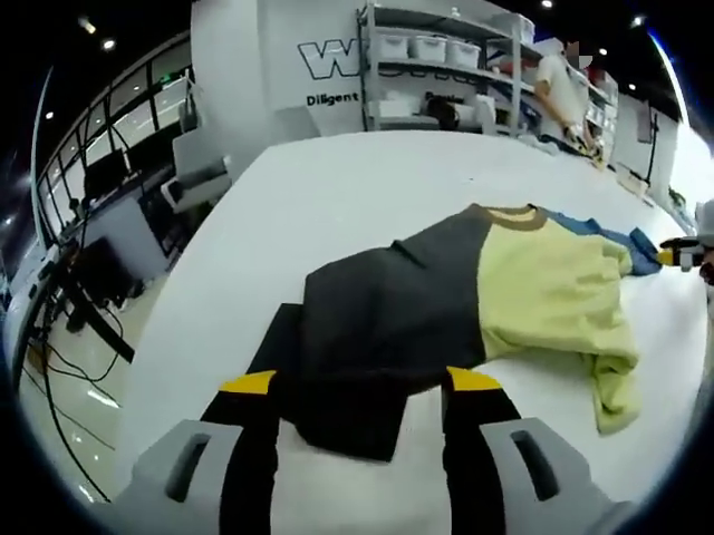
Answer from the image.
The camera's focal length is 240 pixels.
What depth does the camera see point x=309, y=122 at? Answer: 1.674 m
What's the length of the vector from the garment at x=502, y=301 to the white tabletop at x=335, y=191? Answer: 0.296 m
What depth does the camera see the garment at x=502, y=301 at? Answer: 0.159 m
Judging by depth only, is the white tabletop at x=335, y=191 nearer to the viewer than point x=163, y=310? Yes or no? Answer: No
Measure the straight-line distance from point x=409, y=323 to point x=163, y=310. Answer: 0.255 m
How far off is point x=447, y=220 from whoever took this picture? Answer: 0.272 m
